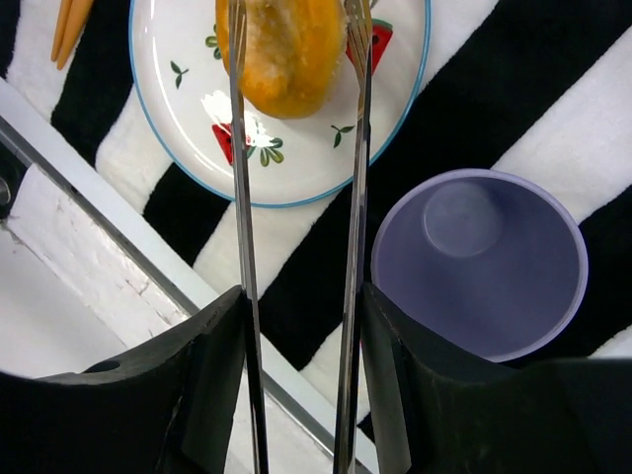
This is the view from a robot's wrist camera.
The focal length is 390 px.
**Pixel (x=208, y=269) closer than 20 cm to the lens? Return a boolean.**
false

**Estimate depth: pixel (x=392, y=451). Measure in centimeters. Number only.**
8.5

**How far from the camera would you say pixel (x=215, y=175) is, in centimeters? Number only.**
28.2

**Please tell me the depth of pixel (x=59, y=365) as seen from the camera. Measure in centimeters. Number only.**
44.5

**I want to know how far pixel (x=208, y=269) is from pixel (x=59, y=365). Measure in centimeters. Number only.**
27.3

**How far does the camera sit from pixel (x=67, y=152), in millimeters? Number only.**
344

